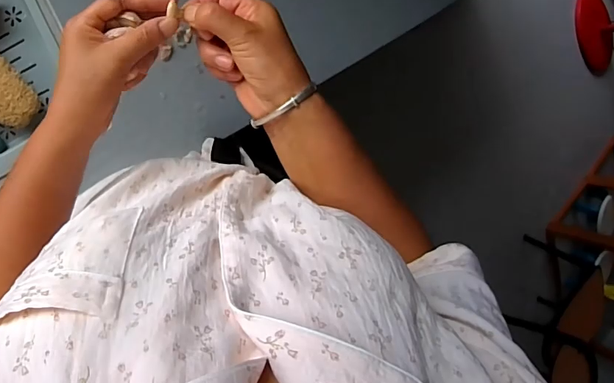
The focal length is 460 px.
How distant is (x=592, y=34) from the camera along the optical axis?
2022 millimetres

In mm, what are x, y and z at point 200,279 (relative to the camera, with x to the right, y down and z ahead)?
(-55, 48, 236)

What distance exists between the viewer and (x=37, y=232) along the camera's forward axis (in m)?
0.304

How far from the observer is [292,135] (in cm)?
36.1

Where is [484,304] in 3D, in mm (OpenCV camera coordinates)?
(144, 93, 335)

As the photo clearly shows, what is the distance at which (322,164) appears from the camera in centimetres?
37.1

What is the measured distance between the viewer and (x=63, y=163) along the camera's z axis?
30.9 centimetres

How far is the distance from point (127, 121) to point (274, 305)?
0.364 meters

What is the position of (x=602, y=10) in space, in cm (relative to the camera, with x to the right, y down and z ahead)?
(178.9, -87.4, 206.9)

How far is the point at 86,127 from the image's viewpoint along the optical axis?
313 millimetres

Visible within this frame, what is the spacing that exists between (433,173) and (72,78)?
171.1cm

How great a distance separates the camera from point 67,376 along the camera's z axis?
0.550ft

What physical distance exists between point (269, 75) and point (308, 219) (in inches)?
4.49

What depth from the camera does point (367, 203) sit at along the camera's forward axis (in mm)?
377

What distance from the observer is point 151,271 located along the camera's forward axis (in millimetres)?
232
